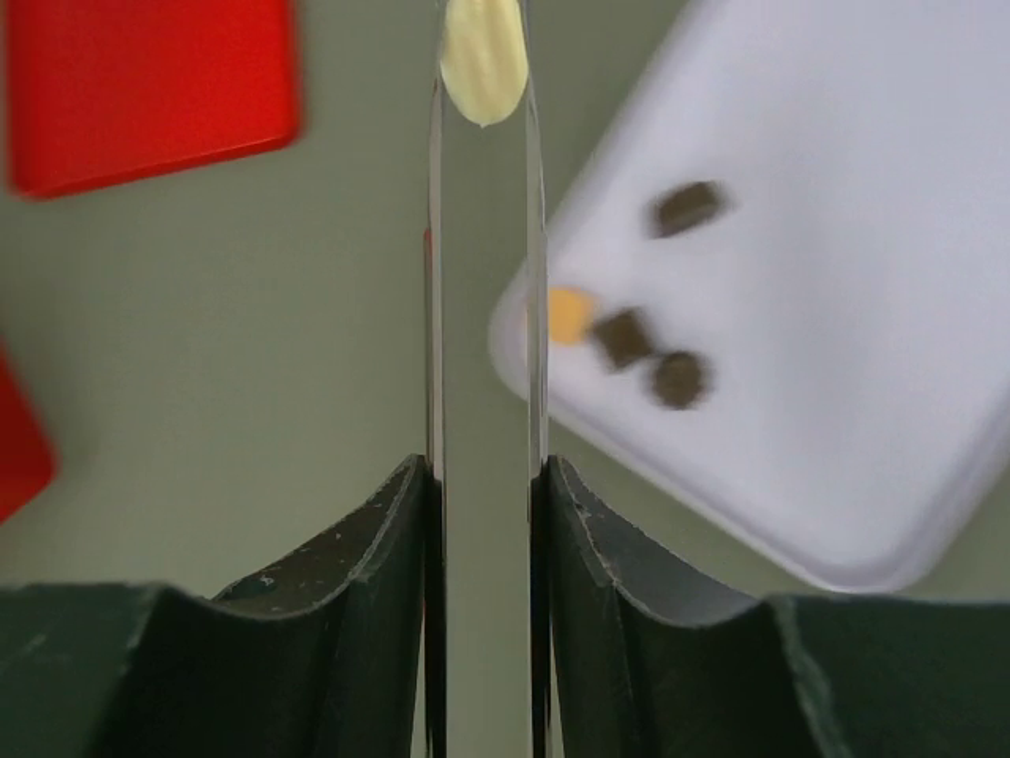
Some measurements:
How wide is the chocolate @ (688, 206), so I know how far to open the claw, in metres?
~0.019 metres
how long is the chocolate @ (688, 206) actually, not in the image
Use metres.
~0.033 metres
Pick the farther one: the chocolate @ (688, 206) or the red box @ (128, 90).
the red box
